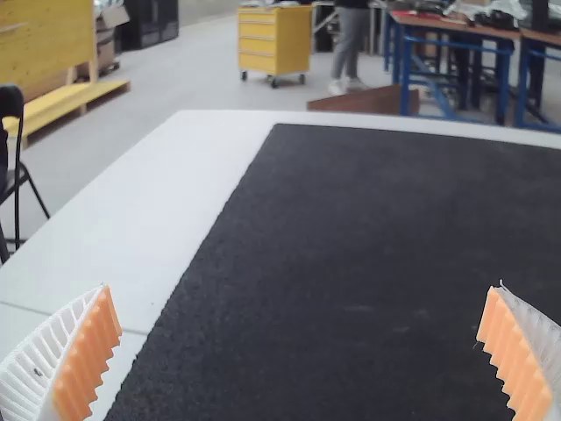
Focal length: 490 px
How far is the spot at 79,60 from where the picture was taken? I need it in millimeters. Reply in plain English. The spot at 79,60 is at a depth of 4394 millimeters.
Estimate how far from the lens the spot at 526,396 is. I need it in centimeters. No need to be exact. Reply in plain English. The spot at 526,396 is at a depth of 9 centimeters.
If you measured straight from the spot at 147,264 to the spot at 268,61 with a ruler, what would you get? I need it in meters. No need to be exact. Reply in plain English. The straight-line distance between the spot at 147,264 and the spot at 268,61 is 4.32 meters.
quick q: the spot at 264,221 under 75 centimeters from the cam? yes
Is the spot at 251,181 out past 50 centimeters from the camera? yes
